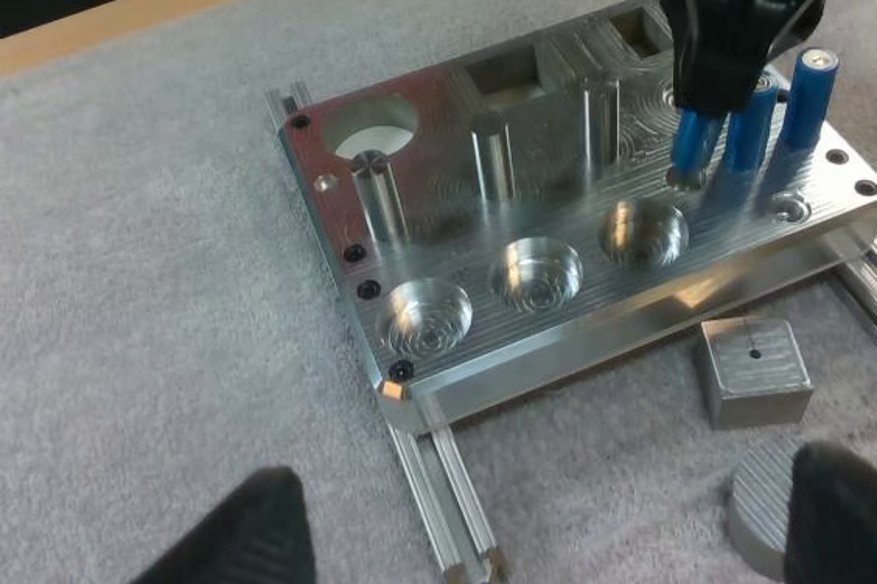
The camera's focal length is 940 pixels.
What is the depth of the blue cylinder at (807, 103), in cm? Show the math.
True size ≈ 4.9 cm
Edge pixels: (797, 148), (820, 48)
Apparent size = √((820 − 797)² + (148 − 48)²) = 103 px
Depth = focal length × true size / apparent size = 940 × 4.9 / 103 = 44.7 cm
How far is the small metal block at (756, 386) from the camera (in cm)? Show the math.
True size ≈ 4.6 cm
Edge pixels: (749, 319), (760, 424)
Apparent size = √((760 − 749)² + (424 − 319)²) = 106 px
Depth = focal length × true size / apparent size = 940 × 4.6 / 106 = 40.8 cm
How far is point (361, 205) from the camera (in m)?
0.44
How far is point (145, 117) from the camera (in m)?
0.58
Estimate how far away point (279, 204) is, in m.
0.53
